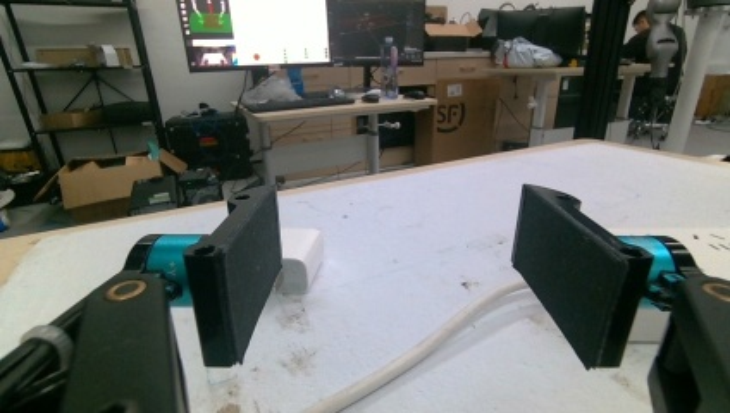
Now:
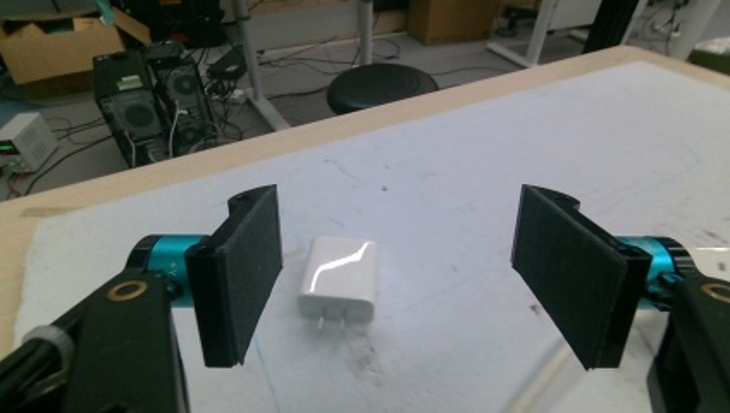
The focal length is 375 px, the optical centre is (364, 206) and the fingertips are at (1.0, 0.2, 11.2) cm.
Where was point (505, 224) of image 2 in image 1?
[449, 234]
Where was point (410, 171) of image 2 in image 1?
[371, 205]
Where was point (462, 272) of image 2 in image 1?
[401, 263]
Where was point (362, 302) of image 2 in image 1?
[297, 262]
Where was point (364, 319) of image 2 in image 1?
[299, 286]
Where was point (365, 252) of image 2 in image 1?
[310, 237]
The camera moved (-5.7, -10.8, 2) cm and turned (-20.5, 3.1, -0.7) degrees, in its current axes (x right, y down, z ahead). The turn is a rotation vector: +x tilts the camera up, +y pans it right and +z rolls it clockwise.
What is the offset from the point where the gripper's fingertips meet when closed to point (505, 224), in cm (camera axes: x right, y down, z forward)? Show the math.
Same point in image 1: (449, 234)
Lens distortion: small
With the camera's turn undone = (449, 234) rotated by (20.5, -3.1, 0.7) degrees = (431, 98)
Disparity in y = 98 - 224 = -126 px
Pixels from centre = 98 - 206 = -108 px
Depth = (focal length · move down - pixels from centre · move ahead) / disparity = (375 · (-10.8) - (-108) · 2) / (-126) = (-4050 - (-216)) / (-126) = -3834 / (-126) = 30.4 cm
Right of the camera = (x - centre x) · depth / focal length = (505 - 364) · 30.4 / 375 = 11.4 cm
Down from the camera = (y - centre y) · depth / focal length = (224 - 206) · 30.4 / 375 = 1.5 cm
Offset = (right, down, depth) - fingertips = (11.4, 1.5, 30.4) - (1.0, 0.2, 11.2) = (10.4, 1.3, 19.2) cm
Would the fingertips close on that exact spot? no
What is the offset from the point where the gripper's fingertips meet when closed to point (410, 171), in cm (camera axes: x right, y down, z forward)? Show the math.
Same point in image 1: (371, 205)
Lens distortion: small
With the camera's turn undone = (371, 205) rotated by (20.5, -3.1, 0.7) degrees = (351, 65)
Disparity in y = 65 - 171 = -106 px
Pixels from centre = 65 - 206 = -141 px
Depth = (focal length · move down - pixels from centre · move ahead) / disparity = (375 · (-10.8) - (-141) · 2) / (-106) = (-4050 - (-282)) / (-106) = -3768 / (-106) = 35.5 cm
Right of the camera = (x - centre x) · depth / focal length = (410 - 364) · 35.5 / 375 = 4.4 cm
Down from the camera = (y - centre y) · depth / focal length = (171 - 206) · 35.5 / 375 = -3.3 cm
Offset = (right, down, depth) - fingertips = (4.4, -3.3, 35.5) - (1.0, 0.2, 11.2) = (3.4, -3.5, 24.3) cm
Would the fingertips close on that exact spot? no
